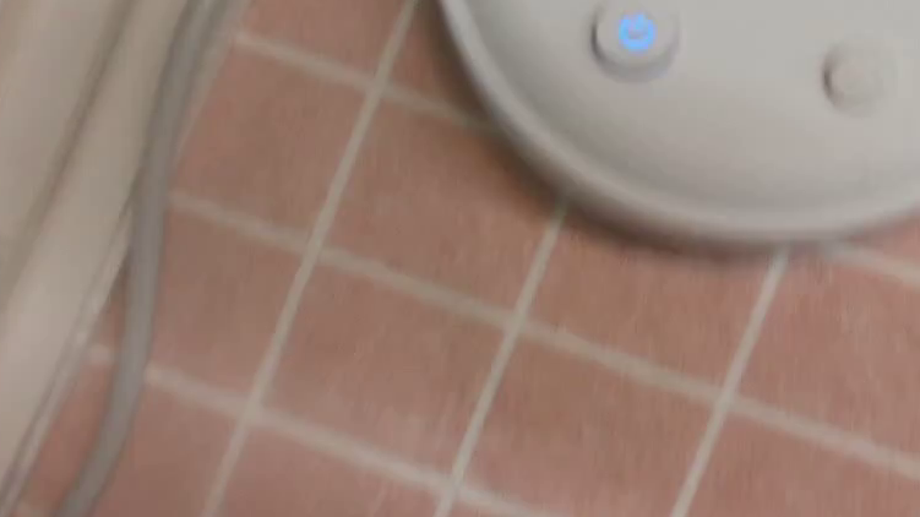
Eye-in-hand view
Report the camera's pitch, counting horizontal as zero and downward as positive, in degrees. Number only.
82
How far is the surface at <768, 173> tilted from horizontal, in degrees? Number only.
14
